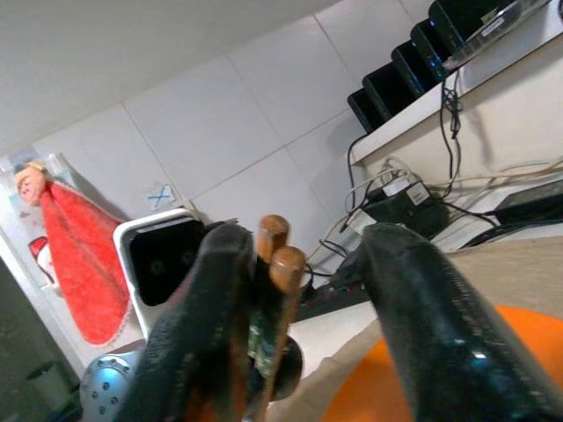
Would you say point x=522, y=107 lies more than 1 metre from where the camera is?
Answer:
no
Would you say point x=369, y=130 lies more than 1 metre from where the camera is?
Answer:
no
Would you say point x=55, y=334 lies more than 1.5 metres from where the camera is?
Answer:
no
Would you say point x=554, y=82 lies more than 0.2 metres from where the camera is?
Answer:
yes
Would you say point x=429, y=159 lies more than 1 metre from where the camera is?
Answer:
no
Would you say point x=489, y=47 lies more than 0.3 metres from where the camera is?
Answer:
yes
